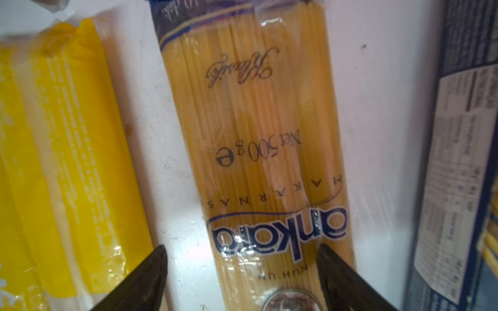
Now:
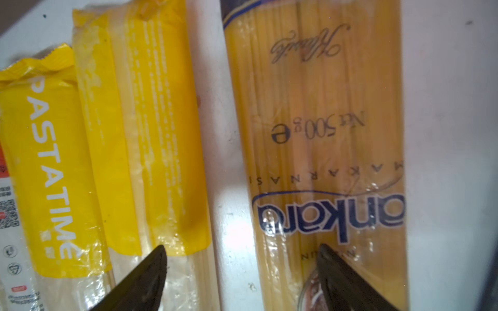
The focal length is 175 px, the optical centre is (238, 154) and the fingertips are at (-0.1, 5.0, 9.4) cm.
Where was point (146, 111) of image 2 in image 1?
[62, 149]
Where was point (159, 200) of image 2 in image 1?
[88, 237]
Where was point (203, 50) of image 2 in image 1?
[128, 78]
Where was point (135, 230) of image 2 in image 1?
[66, 271]
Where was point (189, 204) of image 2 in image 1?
[122, 237]
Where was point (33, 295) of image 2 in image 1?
out of view
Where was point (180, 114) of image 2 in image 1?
[101, 148]
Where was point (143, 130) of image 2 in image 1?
[61, 168]
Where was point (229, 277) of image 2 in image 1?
[181, 300]
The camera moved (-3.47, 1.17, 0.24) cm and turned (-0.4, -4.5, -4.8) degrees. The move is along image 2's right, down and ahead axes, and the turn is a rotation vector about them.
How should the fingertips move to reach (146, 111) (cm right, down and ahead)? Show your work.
Same point in image 1: (62, 149)
Lens distortion: small
Corrected for the turn = (62, 149) rotated by (0.4, 4.5, 4.8) degrees = (89, 135)
Disparity in x = 89 − 146 = -57 px
Pixels from centre = 89 − 238 = -149 px
Depth = (focal length × move right − pixels from centre × move ahead) ÷ disparity = (175 × (-3.47) − (-149) × 0.24) ÷ (-57) = (-607.25 − (-35.76)) ÷ (-57) = -571.49 ÷ (-57) = 10.0 cm
Right of the camera ≈ -5.3 cm
Down from the camera ≈ -2.3 cm
From the fingertips = (right, down, depth) − fingertips = (-5.3, -2.3, 10.0) − (-0.1, 5.0, 9.4) = (-5.2, -7.3, 0.6) cm
Would the fingertips close on that exact spot? no
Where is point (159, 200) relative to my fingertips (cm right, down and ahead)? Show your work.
Same point in image 1: (88, 237)
Lens distortion: small
Corrected for the turn = (88, 237) rotated by (0.4, 4.5, 4.8) degrees = (105, 219)
Disparity in x = 105 − 159 = -54 px
Pixels from centre = 105 − 238 = -133 px
Depth = (focal length × move right − pixels from centre × move ahead) ÷ disparity = (175 × (-3.47) − (-133) × 0.24) ÷ (-54) = (-607.25 − (-31.92)) ÷ (-54) = -575.33 ÷ (-54) = 10.7 cm
Right of the camera ≈ -4.8 cm
Down from the camera ≈ 2.6 cm
From the fingertips = (right, down, depth) − fingertips = (-4.8, 2.6, 10.7) − (-0.1, 5.0, 9.4) = (-4.7, -2.4, 1.3) cm
Would the fingertips close on that exact spot? no
